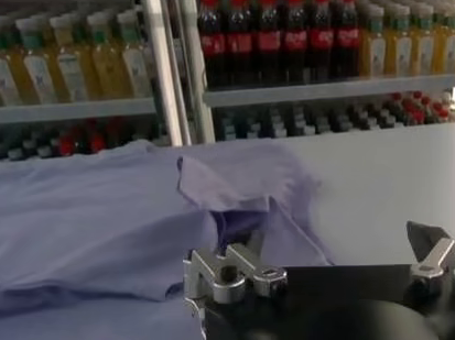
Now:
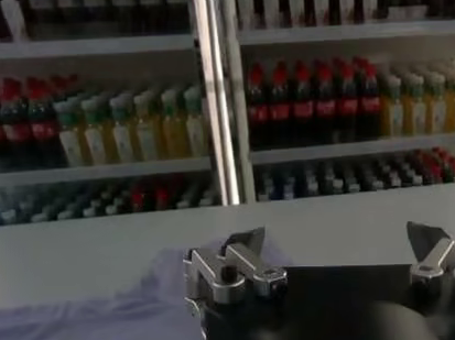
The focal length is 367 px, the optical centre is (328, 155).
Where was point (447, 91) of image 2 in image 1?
[436, 25]
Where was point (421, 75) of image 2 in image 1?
[406, 5]
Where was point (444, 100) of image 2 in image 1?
[432, 36]
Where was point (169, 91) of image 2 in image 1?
[98, 14]
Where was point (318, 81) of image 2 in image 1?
[287, 8]
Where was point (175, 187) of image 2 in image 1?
[115, 134]
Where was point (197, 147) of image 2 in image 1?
[139, 86]
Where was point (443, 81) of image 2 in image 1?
[431, 13]
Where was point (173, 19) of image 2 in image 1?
out of view
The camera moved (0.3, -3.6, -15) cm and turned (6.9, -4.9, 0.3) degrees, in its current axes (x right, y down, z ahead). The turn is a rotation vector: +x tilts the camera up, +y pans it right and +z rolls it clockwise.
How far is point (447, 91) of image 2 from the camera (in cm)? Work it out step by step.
In image 1: (436, 25)
Lens distortion: small
Corrected for the turn = (436, 25) rotated by (-6.9, 4.9, -0.3) degrees = (466, 69)
Parallax in y = 69 − 91 = -22 px
Pixels from centre = 69 − 155 = -86 px
Depth = (focal length × move down − pixels from centre × move ahead) / parallax = (367 × (-3.6) − (-86) × (-15)) / (-22) = (-1321.2 − 1290) / (-22) = -2611.2 / (-22) = 118.7 cm
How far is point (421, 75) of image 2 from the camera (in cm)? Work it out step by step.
In image 1: (406, 5)
Lens distortion: small
Corrected for the turn = (406, 5) rotated by (-6.9, 4.9, -0.3) degrees = (435, 51)
Parallax in y = 51 − 75 = -24 px
Pixels from centre = 51 − 155 = -104 px
Depth = (focal length × move down − pixels from centre × move ahead) / parallax = (367 × (-3.6) − (-104) × (-15)) / (-24) = (-1321.2 − 1560) / (-24) = -2881.2 / (-24) = 120.0 cm
